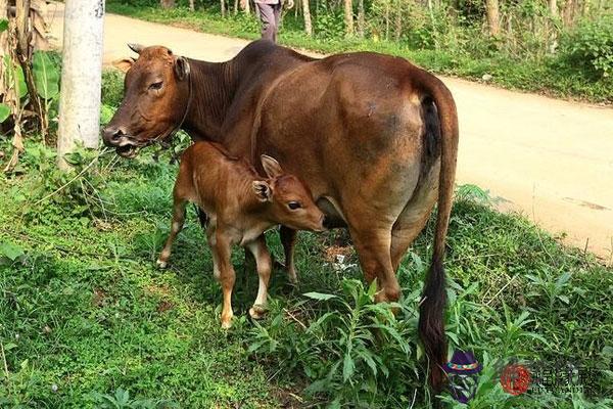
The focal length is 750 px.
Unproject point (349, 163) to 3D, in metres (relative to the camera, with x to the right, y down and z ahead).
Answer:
(0.22, -0.21, 3.86)

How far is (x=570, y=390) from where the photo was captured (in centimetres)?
406

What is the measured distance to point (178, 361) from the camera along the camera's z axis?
13.6ft

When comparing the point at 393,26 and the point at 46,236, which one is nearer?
the point at 46,236

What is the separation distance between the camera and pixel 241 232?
4449 millimetres

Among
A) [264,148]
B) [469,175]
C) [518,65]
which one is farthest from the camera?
[518,65]

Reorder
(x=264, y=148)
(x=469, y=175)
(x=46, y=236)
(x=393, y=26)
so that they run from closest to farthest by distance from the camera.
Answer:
(x=264, y=148)
(x=46, y=236)
(x=469, y=175)
(x=393, y=26)

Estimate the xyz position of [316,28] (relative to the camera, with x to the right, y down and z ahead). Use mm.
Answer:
(192, -3492, 14844)

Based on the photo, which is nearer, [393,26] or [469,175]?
[469,175]

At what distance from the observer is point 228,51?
44.2ft

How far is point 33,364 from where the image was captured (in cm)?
400

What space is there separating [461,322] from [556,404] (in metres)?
0.63

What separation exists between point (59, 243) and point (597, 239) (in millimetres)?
4157

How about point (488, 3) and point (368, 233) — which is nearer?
point (368, 233)

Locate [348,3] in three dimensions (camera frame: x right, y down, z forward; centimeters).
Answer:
(80, -377, 1407)

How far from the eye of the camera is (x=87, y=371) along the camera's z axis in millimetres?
3986

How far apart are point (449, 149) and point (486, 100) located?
22.1 feet

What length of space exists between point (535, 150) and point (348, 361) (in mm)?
5248

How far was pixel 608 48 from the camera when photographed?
32.4ft

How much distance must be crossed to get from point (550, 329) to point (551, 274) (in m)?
0.60

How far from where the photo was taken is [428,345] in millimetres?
3689

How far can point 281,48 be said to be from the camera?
4836mm

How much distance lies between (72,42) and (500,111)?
18.2 feet
